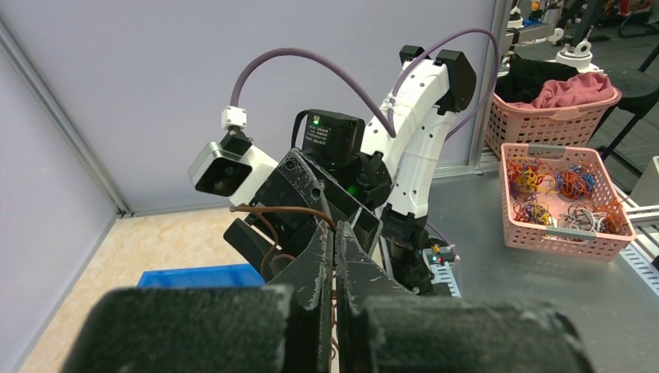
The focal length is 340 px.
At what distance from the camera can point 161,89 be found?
0.778 m

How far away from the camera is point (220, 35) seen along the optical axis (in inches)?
27.97

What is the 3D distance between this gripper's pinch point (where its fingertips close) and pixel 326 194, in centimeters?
13.8

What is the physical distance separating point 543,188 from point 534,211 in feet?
0.443

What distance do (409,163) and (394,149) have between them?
152 millimetres

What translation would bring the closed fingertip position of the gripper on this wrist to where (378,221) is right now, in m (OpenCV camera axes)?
(0.037, 0.011, 0.140)

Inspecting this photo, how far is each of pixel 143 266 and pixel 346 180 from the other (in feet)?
2.107

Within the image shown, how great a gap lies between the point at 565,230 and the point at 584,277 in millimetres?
105

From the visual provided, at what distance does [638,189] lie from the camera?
1732mm

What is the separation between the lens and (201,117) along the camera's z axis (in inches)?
32.47

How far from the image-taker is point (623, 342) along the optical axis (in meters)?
0.544

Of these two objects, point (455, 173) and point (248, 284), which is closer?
point (248, 284)

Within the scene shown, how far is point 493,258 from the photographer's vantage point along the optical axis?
698mm

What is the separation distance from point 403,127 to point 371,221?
0.674 feet

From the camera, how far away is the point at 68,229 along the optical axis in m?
0.801

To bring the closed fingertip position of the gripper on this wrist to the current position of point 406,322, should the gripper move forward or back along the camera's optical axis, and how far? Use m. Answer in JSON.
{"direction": "back", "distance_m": 0.117}

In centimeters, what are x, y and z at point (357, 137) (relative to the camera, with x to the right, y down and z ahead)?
(2.5, -5.4, 37.4)

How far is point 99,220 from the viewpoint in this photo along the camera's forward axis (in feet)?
2.966

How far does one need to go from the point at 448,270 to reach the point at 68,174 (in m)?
0.922

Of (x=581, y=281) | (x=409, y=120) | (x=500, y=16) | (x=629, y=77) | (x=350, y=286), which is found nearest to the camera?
(x=350, y=286)

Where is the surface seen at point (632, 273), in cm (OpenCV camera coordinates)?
(57.2, 16.7, 63.8)

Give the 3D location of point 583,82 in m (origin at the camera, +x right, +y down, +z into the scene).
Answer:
(0.637, -0.266, 0.851)

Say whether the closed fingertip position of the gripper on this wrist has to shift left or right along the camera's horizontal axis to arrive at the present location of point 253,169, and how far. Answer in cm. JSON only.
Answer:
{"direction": "left", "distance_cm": 7.5}

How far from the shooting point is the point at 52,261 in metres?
0.747

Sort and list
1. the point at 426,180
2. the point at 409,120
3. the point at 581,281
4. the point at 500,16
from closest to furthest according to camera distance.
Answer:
1. the point at 409,120
2. the point at 426,180
3. the point at 581,281
4. the point at 500,16

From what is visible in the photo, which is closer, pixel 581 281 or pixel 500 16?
pixel 581 281

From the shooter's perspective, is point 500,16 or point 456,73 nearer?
point 456,73
